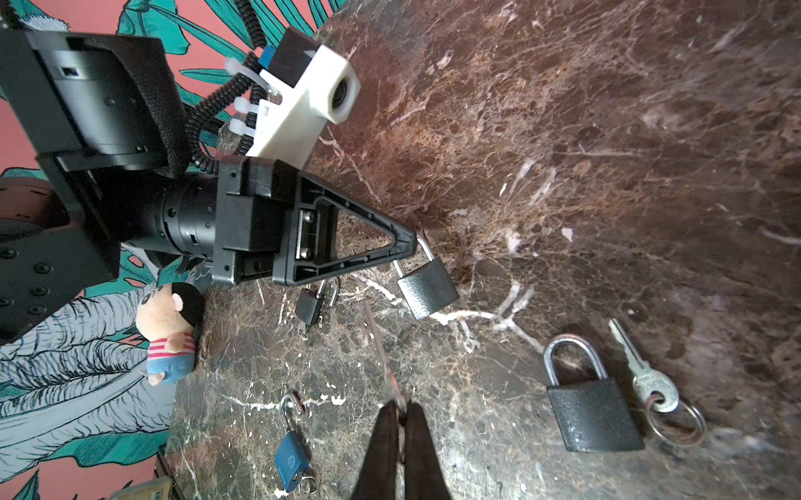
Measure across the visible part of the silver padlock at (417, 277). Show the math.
Physical size ≈ 3.1 cm
Edges: (400, 287), (443, 265)
Size in the image = √((443 − 400)² + (287 − 265)²) = 48 px
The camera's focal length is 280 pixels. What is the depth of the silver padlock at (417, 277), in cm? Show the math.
Distance = focal length × physical size ÷ size in the image = 280 × 3.1 ÷ 48 = 18.1 cm
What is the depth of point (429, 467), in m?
0.064
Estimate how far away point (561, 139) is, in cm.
17.1
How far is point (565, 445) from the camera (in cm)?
13.9
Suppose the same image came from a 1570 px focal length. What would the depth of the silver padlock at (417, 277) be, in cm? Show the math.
Distance = focal length × physical size ÷ size in the image = 1570 × 3.1 ÷ 48 = 101.4 cm
